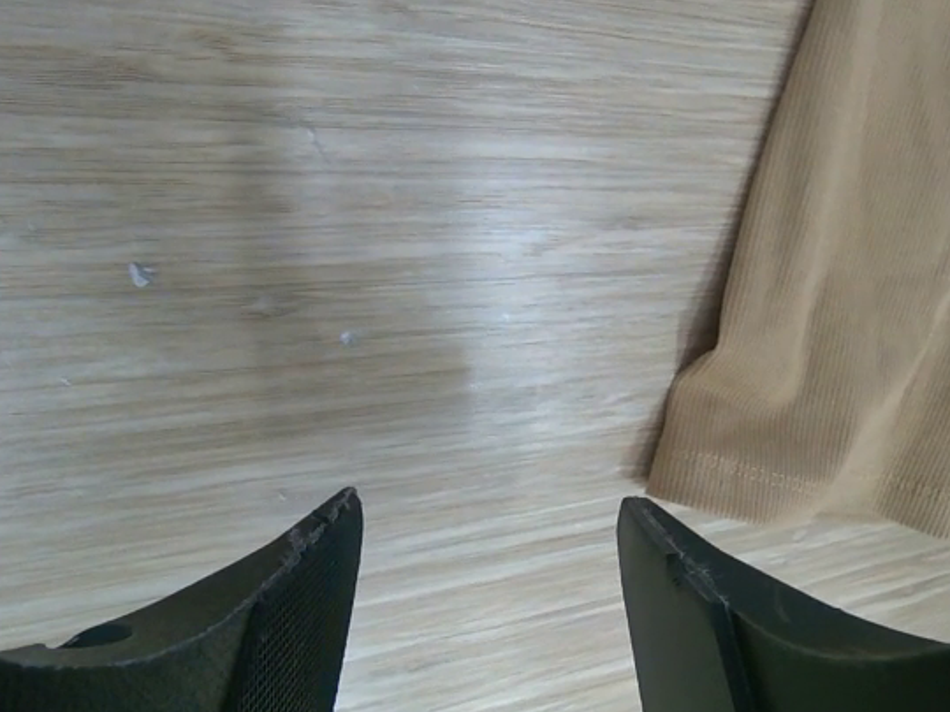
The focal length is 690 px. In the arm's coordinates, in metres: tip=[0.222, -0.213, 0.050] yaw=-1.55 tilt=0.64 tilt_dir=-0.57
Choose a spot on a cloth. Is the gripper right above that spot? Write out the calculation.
Cloth: at (901, 273)
Where the gripper would land: (437, 441)
Error right in the image ≈ 0.161 m
Error up in the image ≈ 0.037 m
Image right, in the arm's axes = (cos(yaw), sin(yaw)) = (cos(-1.55), sin(-1.55)) = (0.021, -1.000)
Image up, in the arm's axes = (-sin(yaw), cos(yaw)) = (1.000, 0.021)
Move = error right × image right + error up × image up = 0.161 × (0.021, -1.000) + 0.037 × (1.000, 0.021) = (0.040, -0.160) m
Target = tip + move = (0.222, -0.213) + (0.040, -0.160) = (0.262, -0.373) m
Distance to move = √(0.040² + (-0.160)²) = 0.165 m
Lined up (within 0.02 m)? 0.165 ≥ 0.02, so no
